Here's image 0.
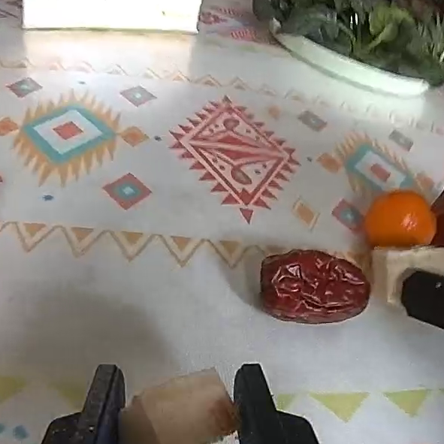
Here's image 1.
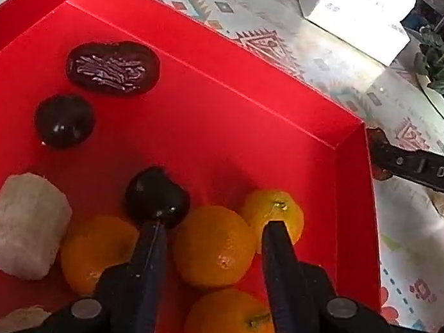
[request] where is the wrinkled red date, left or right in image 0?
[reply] Right
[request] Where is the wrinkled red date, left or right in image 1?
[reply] Left
